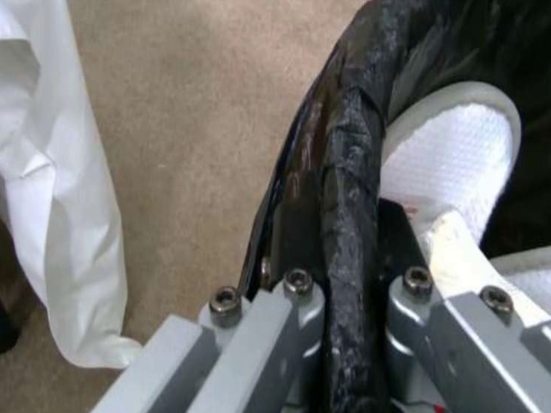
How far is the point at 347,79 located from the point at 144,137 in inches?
21.53

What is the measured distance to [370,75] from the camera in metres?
0.123

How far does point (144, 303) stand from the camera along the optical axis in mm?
489

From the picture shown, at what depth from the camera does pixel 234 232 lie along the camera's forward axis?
0.568m

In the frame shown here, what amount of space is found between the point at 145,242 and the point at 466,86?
45.7cm

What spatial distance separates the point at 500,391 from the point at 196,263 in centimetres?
49.0

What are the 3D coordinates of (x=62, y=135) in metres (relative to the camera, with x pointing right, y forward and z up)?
(-0.175, 0.314, 0.045)

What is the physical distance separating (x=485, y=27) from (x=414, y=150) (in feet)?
0.168

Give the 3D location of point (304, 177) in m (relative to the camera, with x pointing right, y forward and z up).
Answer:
(0.010, 0.123, 0.008)

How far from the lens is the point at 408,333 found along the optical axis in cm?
8.9

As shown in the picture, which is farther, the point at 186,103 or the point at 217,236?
the point at 186,103

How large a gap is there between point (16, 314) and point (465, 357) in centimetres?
50.9

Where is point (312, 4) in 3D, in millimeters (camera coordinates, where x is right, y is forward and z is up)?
(98, 940, 397)

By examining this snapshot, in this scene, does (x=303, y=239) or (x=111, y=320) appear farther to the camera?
(x=111, y=320)

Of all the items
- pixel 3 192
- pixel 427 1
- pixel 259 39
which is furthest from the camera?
pixel 259 39

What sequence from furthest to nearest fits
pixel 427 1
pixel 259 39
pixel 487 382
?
pixel 259 39
pixel 427 1
pixel 487 382

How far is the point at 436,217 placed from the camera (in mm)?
167

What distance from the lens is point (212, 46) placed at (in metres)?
0.764

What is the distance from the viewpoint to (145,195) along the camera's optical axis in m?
0.563

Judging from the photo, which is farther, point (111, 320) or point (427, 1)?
point (111, 320)

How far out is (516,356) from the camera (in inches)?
2.62

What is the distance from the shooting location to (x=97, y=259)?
1.243ft

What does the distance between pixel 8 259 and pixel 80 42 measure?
1.121 feet
